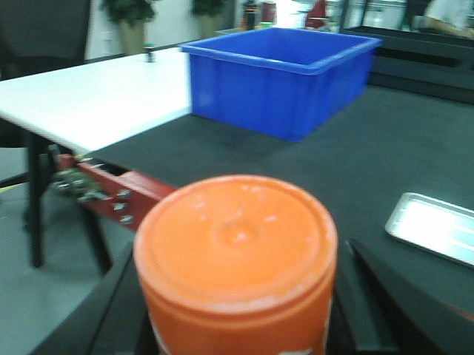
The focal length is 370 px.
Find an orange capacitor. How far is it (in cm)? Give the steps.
Location: (237, 252)
Endpoints: (136, 265), (336, 265)
Size in pixels = 336 - 136 = 200 px
Real size ≈ 4.2 cm
Distance from the camera = focal length × real size / size in pixels = 370 × 4.2 / 200 = 7.8 cm
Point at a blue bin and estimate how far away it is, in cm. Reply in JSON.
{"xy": [278, 78], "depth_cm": 79.6}
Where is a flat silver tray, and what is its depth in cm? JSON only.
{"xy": [433, 230], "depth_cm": 56.6}
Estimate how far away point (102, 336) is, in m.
0.08
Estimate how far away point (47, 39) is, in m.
1.64
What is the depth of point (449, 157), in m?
0.79
